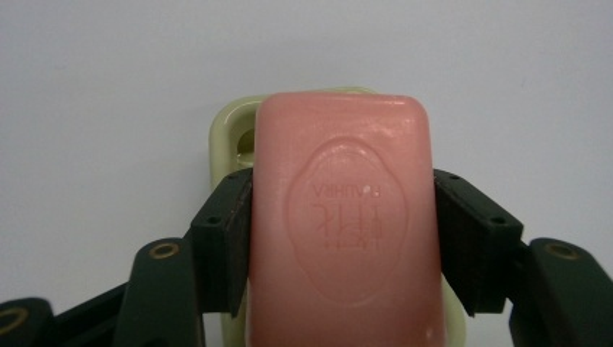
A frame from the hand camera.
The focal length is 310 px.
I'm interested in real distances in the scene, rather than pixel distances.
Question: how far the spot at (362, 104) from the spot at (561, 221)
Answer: Around 15.2 cm

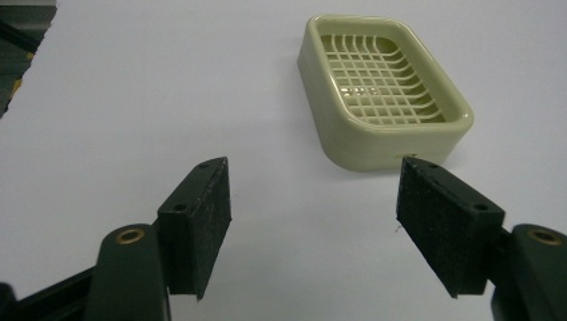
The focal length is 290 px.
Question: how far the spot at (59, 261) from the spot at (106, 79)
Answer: Around 12.4 cm

